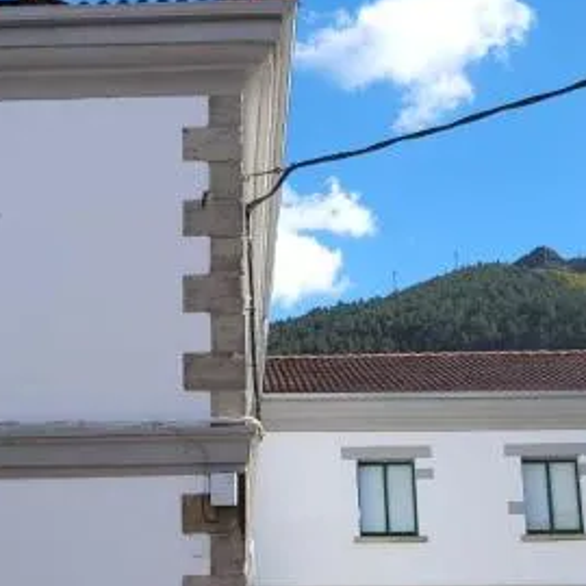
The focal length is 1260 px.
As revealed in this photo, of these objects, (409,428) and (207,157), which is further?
(409,428)

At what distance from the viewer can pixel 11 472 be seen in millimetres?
7874

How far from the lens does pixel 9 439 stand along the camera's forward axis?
7.84 m

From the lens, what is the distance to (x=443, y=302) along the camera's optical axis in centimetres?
6629

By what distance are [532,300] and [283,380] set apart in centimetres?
4649

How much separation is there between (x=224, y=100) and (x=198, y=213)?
2.77 feet

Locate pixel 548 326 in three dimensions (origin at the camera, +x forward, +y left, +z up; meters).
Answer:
(59.93, -11.83, -1.60)

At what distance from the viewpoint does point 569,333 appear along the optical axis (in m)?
59.0

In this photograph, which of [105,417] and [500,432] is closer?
[105,417]

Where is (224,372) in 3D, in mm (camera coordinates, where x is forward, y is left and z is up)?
(8133, 443, -513)

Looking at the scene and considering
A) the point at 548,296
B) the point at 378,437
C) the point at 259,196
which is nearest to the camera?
the point at 259,196

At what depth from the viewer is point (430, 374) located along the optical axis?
20.7 meters

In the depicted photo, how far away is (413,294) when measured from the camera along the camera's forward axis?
72573 millimetres

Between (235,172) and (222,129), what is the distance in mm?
336

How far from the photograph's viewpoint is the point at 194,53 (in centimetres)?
868

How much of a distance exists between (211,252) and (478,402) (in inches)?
455

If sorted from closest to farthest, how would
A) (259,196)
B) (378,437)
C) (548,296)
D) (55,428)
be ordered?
1. (55,428)
2. (259,196)
3. (378,437)
4. (548,296)

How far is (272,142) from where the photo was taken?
34.1 ft

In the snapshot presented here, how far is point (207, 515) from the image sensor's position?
25.7 feet

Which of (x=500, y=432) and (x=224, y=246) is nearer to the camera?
(x=224, y=246)

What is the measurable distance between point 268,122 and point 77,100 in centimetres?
180

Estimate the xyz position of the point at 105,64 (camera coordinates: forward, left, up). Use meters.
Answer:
(8.65, 1.29, 1.57)

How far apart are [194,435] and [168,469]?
0.91ft
